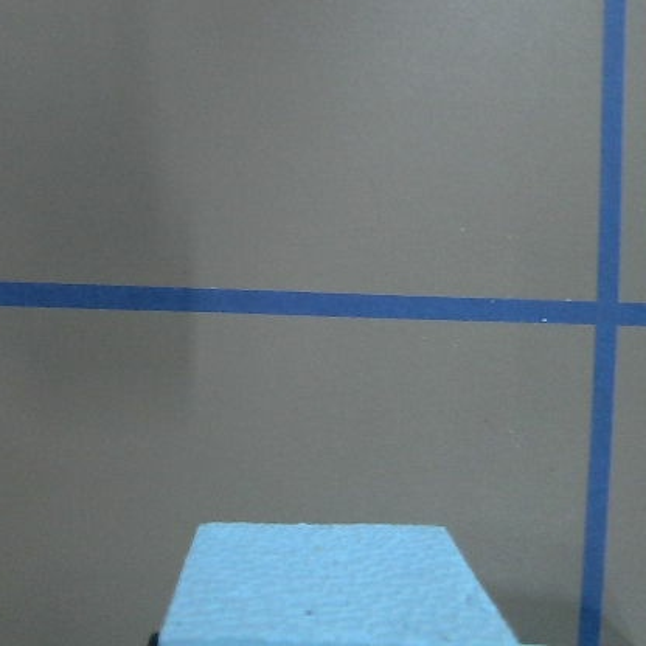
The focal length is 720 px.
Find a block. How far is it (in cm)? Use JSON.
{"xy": [261, 584], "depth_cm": 13.4}
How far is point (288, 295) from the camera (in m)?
0.304
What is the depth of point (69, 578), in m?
0.298
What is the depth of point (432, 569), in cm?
14.1
